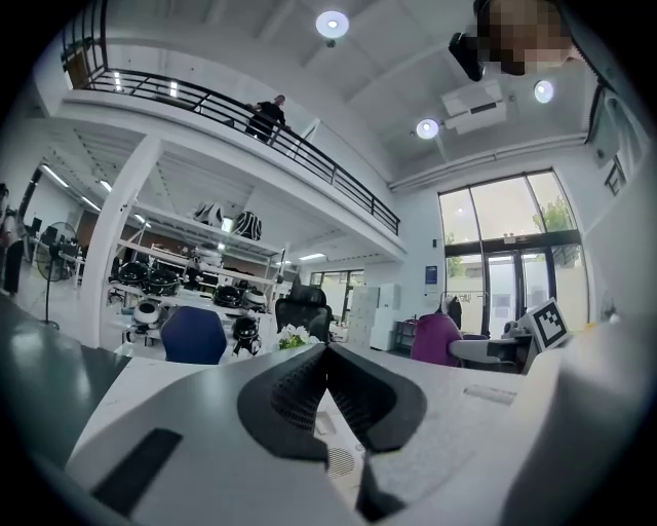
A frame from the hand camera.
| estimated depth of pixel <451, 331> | 0.7 feet |
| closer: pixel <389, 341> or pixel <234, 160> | pixel <234, 160> |
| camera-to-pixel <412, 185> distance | 12.6 feet |
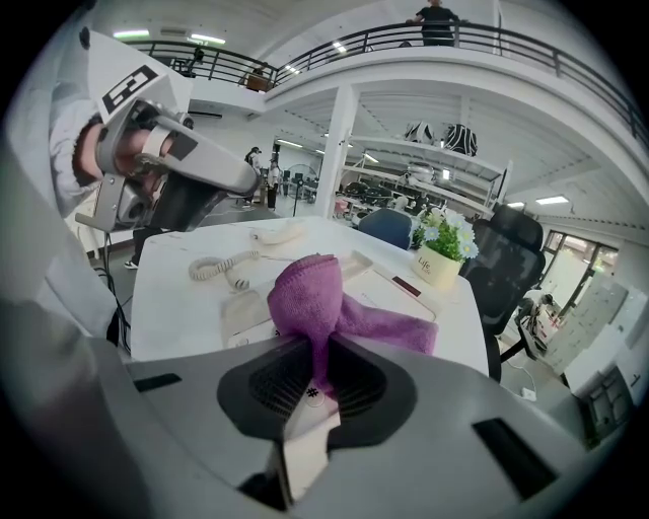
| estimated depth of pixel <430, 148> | 3.9 feet |
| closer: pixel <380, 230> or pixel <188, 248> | pixel <188, 248> |
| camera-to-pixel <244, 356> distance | 0.2 feet |
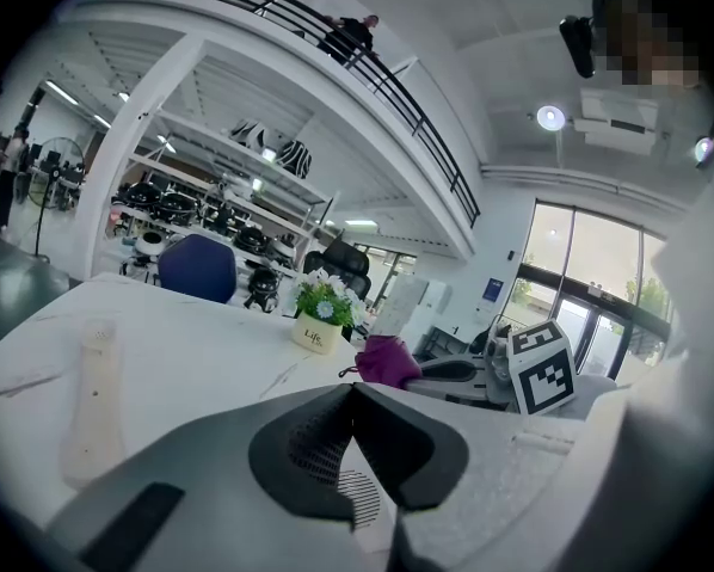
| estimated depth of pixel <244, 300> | 5.2 feet |
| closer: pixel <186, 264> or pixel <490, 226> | pixel <186, 264> |
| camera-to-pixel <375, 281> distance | 17.3 feet |
